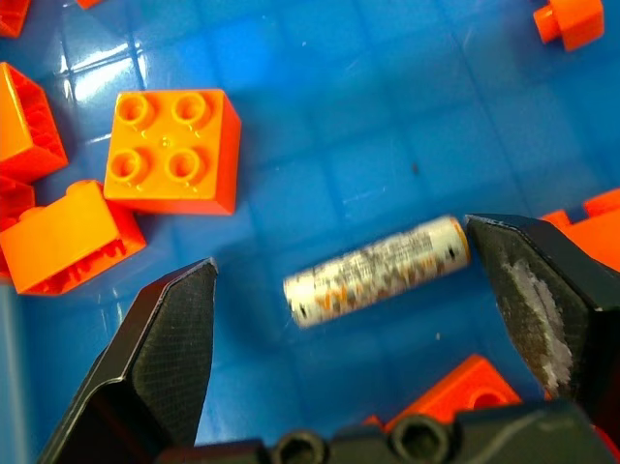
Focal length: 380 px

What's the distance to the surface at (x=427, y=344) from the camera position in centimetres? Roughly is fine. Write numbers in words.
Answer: Ten centimetres.
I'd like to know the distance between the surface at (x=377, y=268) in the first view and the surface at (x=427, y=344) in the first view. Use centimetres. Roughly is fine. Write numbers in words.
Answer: Three centimetres.
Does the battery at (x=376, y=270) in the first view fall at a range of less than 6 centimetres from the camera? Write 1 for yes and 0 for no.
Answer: 0
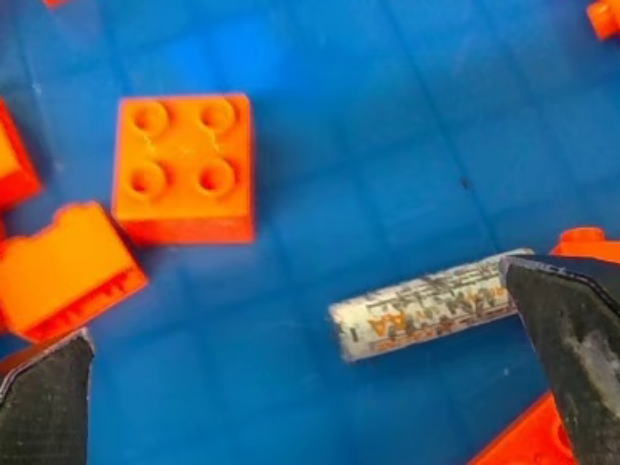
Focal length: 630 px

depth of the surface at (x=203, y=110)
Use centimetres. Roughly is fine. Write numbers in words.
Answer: Fifteen centimetres.
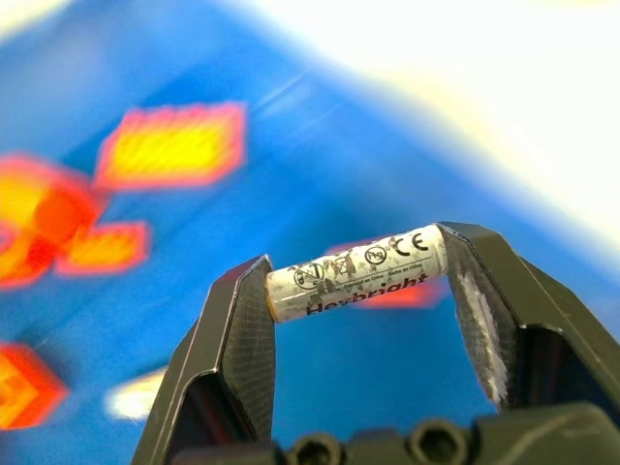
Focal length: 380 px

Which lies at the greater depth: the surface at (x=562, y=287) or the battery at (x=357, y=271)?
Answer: The battery at (x=357, y=271).
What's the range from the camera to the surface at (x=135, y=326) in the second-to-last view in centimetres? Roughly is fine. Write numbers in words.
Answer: Fifteen centimetres.
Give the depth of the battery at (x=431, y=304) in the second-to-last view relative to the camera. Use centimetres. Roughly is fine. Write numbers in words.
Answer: Fourteen centimetres.
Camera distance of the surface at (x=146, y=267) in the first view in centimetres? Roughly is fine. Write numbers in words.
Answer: Eleven centimetres.
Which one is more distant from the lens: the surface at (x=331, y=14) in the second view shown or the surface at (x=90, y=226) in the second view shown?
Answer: The surface at (x=331, y=14) in the second view shown.
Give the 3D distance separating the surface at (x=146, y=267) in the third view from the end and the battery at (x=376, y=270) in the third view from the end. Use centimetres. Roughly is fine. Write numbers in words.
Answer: Seven centimetres.
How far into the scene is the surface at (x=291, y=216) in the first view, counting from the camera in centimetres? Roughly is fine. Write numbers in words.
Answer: Eleven centimetres.
